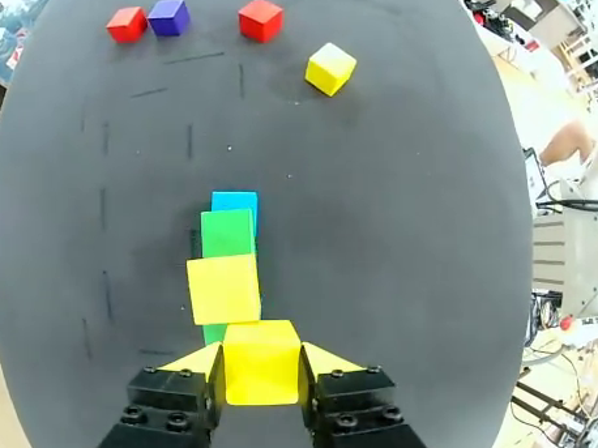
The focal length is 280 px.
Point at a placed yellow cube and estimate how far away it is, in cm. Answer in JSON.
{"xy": [223, 289], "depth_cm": 12.2}
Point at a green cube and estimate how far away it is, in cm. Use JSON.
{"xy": [226, 233], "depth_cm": 15.1}
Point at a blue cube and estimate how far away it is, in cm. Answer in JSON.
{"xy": [234, 201], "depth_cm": 18.2}
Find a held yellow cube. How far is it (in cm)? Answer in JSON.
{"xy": [261, 365], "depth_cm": 9.8}
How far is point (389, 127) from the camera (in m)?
0.211
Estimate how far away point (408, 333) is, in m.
0.208
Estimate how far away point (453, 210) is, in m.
0.209
